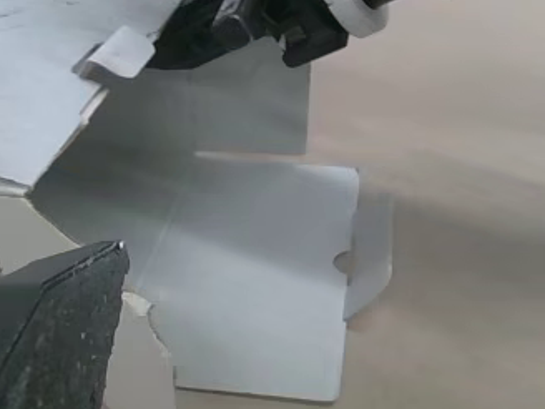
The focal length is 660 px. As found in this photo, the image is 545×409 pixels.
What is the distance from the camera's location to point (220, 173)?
32.6cm

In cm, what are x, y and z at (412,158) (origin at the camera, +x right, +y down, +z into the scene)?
(7.4, -2.4, 34.4)

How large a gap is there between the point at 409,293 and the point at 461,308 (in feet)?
0.068

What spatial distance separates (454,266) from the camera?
0.271 meters

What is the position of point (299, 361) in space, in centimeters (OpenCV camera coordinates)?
(1.0, 5.5, 22.9)

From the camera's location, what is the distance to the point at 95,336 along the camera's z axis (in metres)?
0.086

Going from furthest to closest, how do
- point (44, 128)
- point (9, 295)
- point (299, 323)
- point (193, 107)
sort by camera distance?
1. point (193, 107)
2. point (299, 323)
3. point (44, 128)
4. point (9, 295)

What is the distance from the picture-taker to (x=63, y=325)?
0.251 ft

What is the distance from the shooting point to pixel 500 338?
0.237 metres

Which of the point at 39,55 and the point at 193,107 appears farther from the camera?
the point at 193,107

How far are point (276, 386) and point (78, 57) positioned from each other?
0.418 ft

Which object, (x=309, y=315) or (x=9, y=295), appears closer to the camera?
(x=9, y=295)

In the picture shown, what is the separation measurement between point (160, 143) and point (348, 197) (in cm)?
9.6

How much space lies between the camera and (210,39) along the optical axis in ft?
0.798

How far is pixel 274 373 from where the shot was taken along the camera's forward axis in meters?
0.225

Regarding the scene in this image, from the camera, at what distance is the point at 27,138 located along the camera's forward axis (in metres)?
0.184

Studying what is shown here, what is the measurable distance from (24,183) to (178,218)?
0.417 feet

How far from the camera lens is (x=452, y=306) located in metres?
0.252

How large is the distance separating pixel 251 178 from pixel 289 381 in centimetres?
12.7

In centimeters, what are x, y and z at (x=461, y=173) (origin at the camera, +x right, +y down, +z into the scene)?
(9.7, -1.6, 33.3)

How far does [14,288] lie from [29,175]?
0.105m

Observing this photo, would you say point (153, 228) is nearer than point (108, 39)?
No

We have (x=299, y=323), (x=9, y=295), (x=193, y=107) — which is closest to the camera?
(x=9, y=295)
